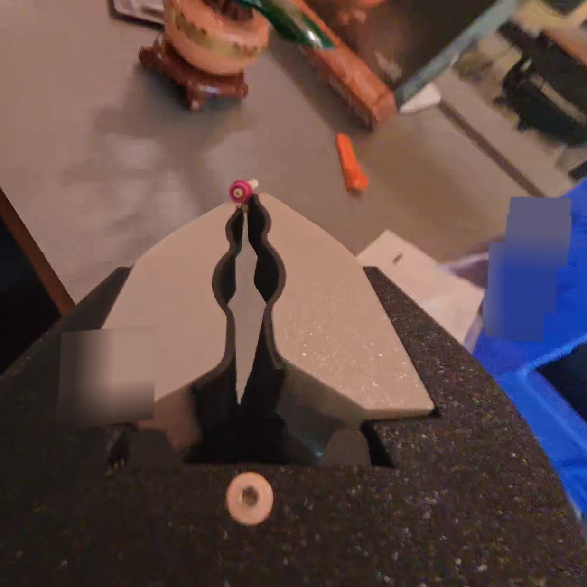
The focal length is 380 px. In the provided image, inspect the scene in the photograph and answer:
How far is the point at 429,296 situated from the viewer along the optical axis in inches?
10.38

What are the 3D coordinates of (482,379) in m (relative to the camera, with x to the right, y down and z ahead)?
(0.033, 0.014, 0.076)

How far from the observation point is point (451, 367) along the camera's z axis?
7.7 cm

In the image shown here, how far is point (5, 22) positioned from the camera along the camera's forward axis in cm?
22.8

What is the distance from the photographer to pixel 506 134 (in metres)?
0.640

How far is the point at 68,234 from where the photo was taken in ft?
0.636

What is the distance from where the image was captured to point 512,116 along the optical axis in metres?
2.968

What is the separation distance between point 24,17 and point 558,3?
19.45 inches

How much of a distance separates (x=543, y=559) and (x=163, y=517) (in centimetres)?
4.7

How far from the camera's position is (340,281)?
0.092 m

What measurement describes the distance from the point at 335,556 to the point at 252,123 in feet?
1.071

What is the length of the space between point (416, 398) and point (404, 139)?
17.46 inches

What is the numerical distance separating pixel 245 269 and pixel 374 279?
6.32 inches

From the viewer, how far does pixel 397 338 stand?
8.1cm

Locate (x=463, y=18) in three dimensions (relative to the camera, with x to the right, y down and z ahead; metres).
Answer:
(0.152, -0.249, 0.327)

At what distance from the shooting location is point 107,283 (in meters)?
0.085

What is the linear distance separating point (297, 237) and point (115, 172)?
0.178 meters

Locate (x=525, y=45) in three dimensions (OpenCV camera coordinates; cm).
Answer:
(93.2, -101.2, 151.6)
